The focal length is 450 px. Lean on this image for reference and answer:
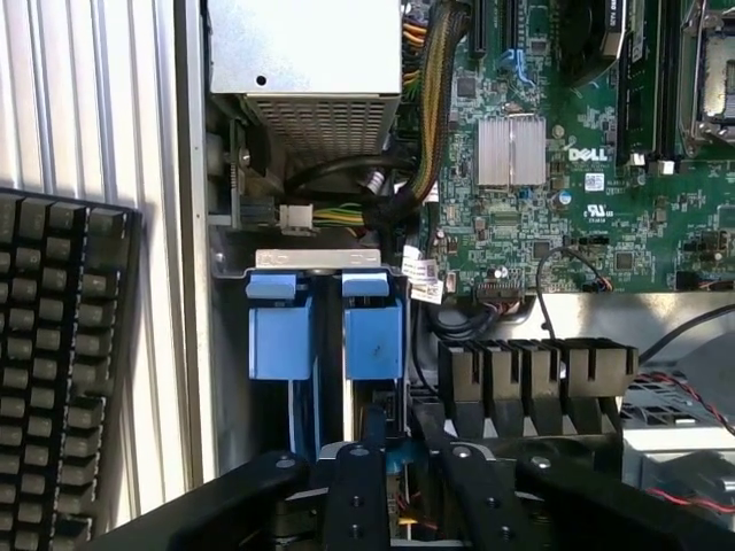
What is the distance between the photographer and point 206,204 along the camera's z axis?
0.147 metres

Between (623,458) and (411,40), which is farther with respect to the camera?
(411,40)

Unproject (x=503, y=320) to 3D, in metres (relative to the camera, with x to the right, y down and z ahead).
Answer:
(0.097, 0.029, 0.321)

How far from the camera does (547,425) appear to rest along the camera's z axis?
0.232 meters

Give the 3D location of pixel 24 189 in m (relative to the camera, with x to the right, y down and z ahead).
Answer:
(-0.237, -0.063, 0.310)

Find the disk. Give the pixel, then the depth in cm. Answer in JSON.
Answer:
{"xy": [373, 332], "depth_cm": 16.5}

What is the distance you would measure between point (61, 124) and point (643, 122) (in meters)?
0.384

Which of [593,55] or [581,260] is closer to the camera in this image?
[593,55]

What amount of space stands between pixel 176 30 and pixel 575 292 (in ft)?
0.910

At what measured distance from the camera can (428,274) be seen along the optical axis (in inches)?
9.44

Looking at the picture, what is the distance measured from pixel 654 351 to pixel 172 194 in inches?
13.25

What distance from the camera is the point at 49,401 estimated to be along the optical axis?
28.5cm

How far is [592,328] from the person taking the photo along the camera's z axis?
0.323m

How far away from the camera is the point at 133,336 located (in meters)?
0.321

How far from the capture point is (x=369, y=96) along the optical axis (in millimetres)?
150

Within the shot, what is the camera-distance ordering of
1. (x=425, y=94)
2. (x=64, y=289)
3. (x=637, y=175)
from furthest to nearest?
(x=637, y=175) > (x=64, y=289) > (x=425, y=94)

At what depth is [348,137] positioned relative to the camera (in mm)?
204

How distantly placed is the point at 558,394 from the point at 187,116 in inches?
8.45
